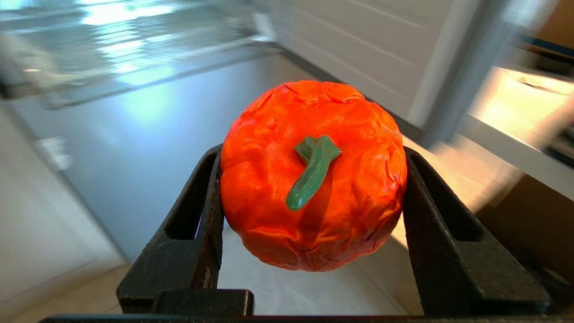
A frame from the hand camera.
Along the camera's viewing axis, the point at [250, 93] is 82.9 cm out.
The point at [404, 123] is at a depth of 47.0 cm.
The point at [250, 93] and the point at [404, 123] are 48.6 cm apart.
